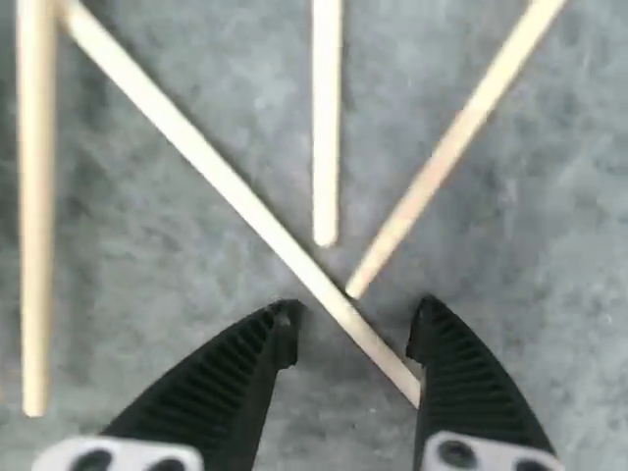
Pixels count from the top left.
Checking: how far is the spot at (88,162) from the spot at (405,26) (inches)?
Around 3.4 in, point to point.
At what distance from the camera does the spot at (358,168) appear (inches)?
It's roughly 4.8 in from the lens.
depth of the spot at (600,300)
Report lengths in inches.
5.8 in from the camera.
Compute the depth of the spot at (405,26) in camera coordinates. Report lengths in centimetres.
Looks like 10.8 cm.
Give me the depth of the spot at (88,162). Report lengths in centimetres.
The camera is 11.5 cm from the spot at (88,162).
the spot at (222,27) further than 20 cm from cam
No.
